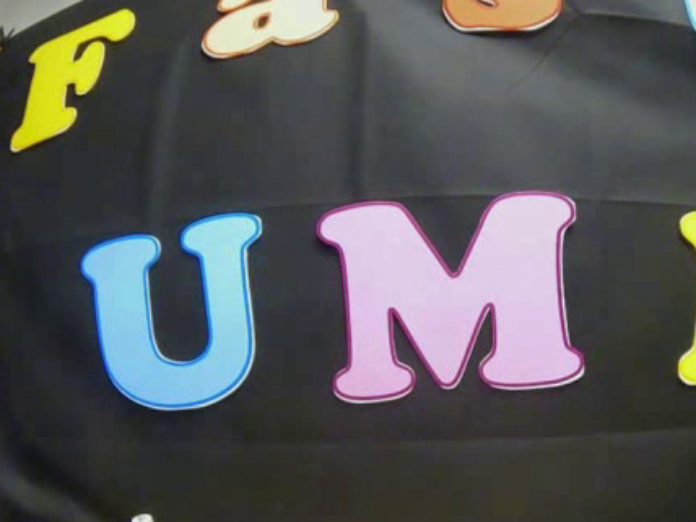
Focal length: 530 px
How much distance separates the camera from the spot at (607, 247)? Approx. 71.9 cm
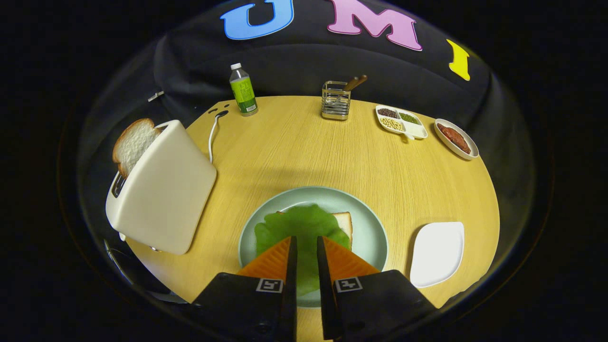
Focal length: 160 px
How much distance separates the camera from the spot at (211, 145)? Approx. 37.7 cm
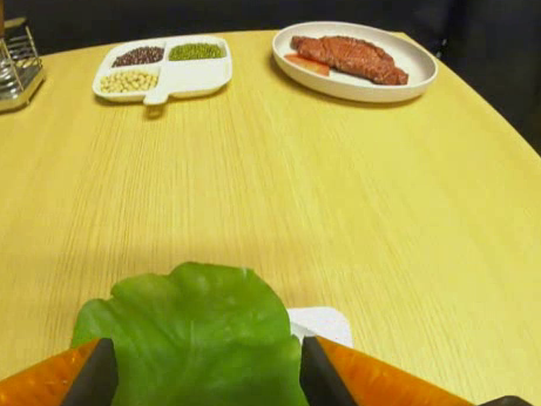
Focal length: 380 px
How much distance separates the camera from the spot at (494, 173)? Approx. 32.6 cm
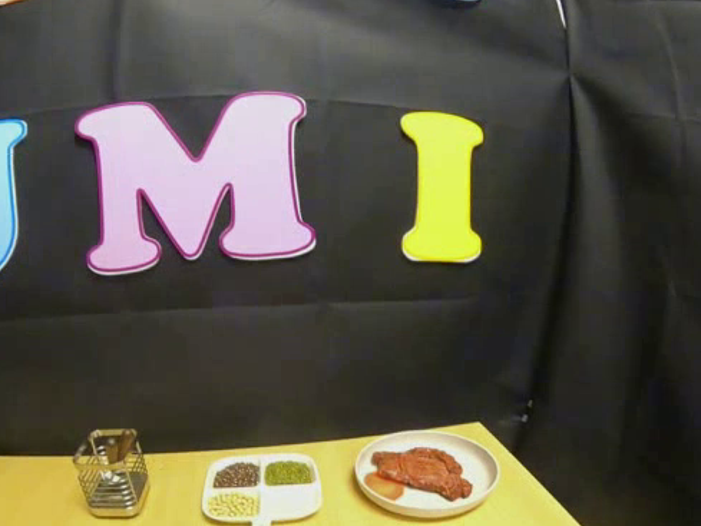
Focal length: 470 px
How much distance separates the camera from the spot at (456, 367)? Approx. 87.4 cm
